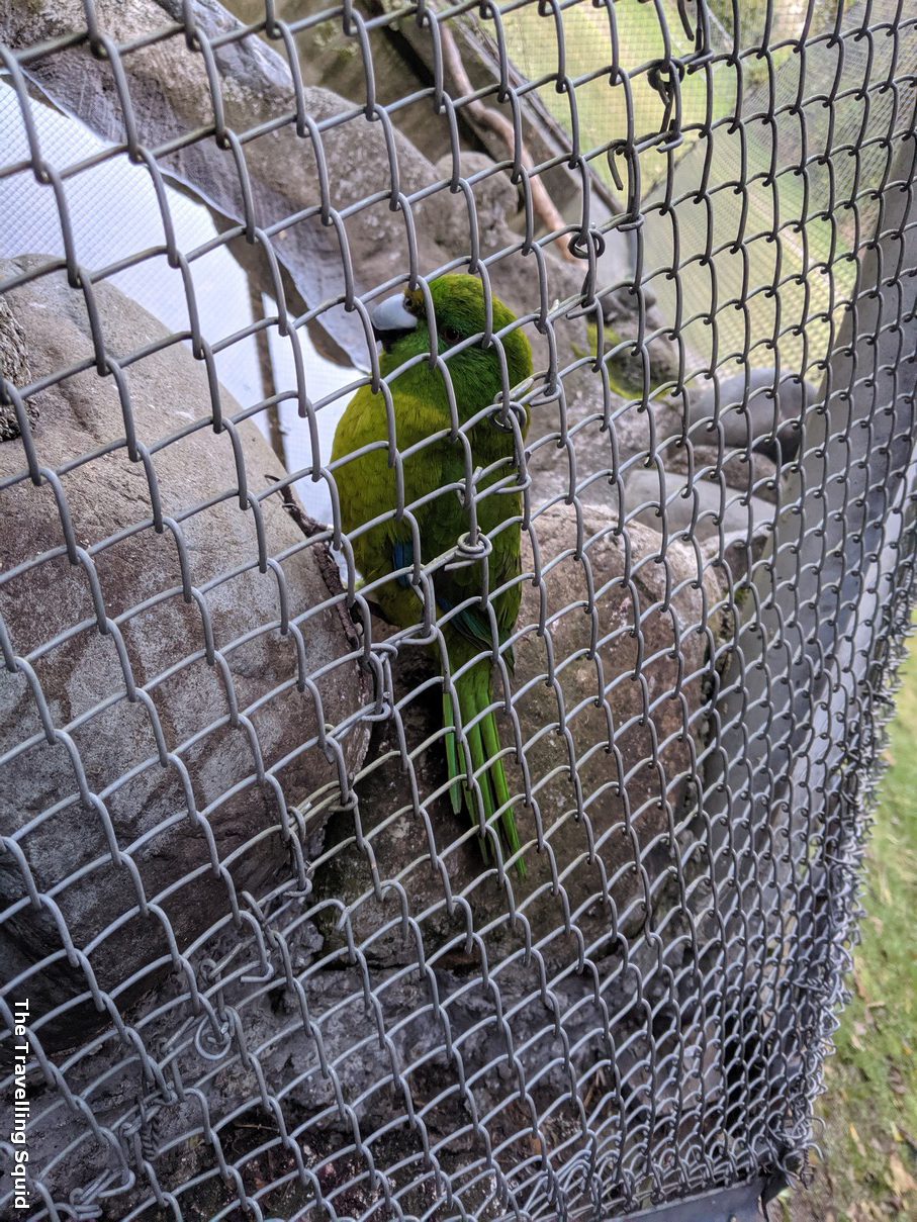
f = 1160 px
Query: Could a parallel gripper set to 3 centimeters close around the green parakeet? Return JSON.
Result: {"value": false}
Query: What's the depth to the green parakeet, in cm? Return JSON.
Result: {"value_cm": 43.1}
